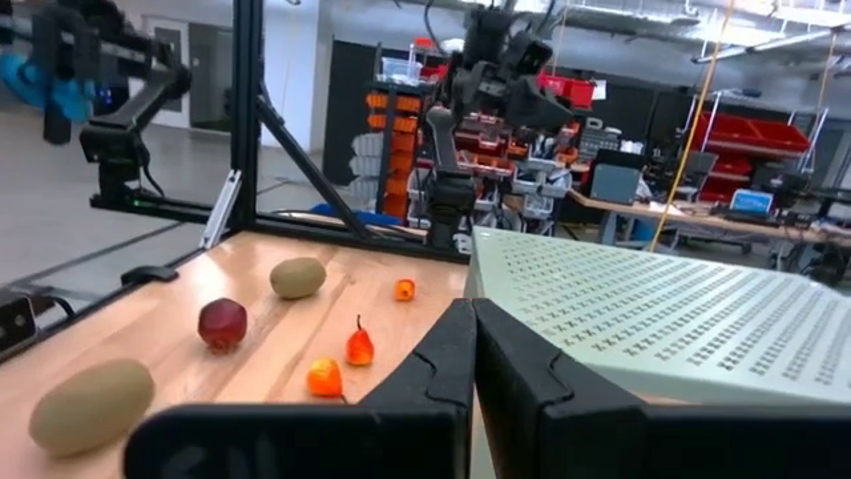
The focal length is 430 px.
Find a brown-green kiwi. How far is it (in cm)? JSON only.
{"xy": [93, 407], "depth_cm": 28.1}
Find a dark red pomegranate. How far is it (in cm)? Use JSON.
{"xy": [222, 318], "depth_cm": 40.9}
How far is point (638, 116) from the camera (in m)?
4.546
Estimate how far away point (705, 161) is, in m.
3.559
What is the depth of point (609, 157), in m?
2.317
